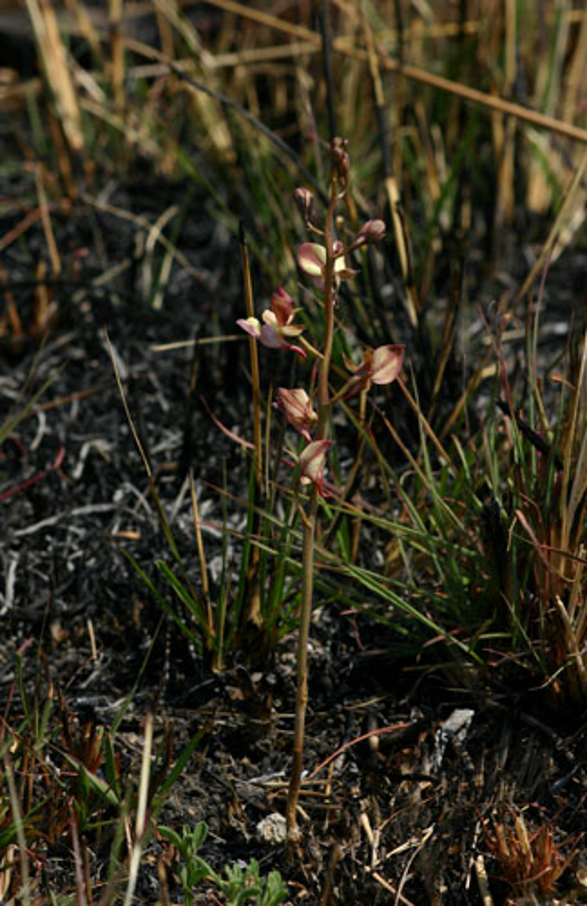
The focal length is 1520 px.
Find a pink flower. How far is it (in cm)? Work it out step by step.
Pixel: (276, 325)
Endpoints: (274, 292), (283, 348)
Size in the image = sqrt((283 - 274)^2 + (348 - 292)^2) = 57 px
Actual size ≈ 2.2 cm
Distance = focal length * actual size / size in the image = 1520 * 2.2 / 57 = 58.7 cm
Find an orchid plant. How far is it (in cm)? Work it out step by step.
Pixel: (319, 410)
Endpoints: (292, 839), (336, 138)
Size in the image = sqrt((336 - 292)^2 + (839 - 138)^2) = 702 px
Actual size ≈ 27.3 cm
Distance = focal length * actual size / size in the image = 1520 * 27.3 / 702 = 59.1 cm
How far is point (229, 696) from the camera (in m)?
0.766
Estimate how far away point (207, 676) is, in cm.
77.4
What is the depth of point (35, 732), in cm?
67.4
